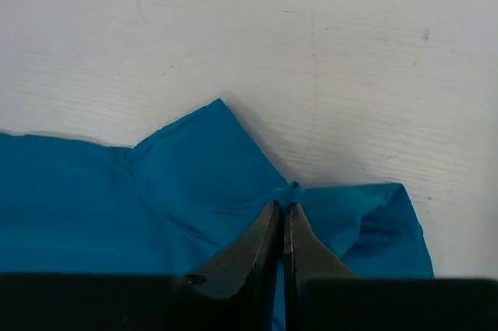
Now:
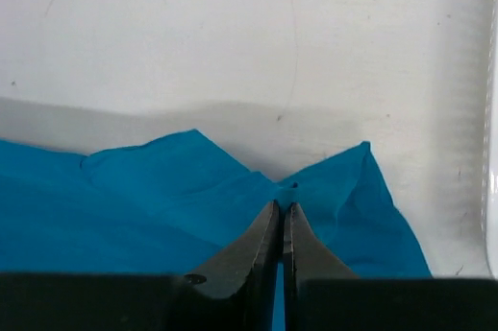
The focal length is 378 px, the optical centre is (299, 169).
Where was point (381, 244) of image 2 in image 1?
out of view
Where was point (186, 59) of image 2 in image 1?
[167, 97]
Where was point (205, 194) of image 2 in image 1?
hidden
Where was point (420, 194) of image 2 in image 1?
hidden
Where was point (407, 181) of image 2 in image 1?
hidden
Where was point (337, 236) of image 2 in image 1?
out of view
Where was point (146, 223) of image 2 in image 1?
hidden
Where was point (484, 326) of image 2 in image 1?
on the gripper
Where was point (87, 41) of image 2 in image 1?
[36, 59]
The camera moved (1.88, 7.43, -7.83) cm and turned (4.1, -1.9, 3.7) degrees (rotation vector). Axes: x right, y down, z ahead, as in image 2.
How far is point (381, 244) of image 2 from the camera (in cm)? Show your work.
In image 1: out of view, so can't triangulate
Depth by eye ≈ 28.6 cm
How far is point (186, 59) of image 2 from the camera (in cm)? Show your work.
In image 1: (167, 97)
Lens distortion: small
With the camera's turn undone = (167, 97) rotated by (-4.1, 1.9, -3.7) degrees = (179, 133)
Disparity in y = 133 − 59 = 74 px
Pixels from centre = 133 − 169 = -36 px
Depth = (focal length × move down − pixels from centre × move ahead) ÷ disparity = (378 × 7.43 − (-36) × (-7.83)) ÷ 74 = (2808.54 − 281.88) ÷ 74 = 2526.66 ÷ 74 = 34.1 cm
